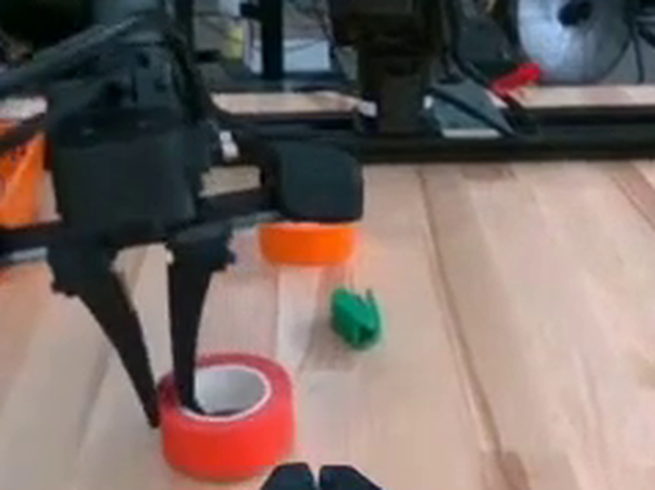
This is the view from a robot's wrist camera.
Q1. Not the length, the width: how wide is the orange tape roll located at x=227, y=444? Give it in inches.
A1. 2.3 in

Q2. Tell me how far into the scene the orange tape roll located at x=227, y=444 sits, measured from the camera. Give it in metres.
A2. 0.383 m

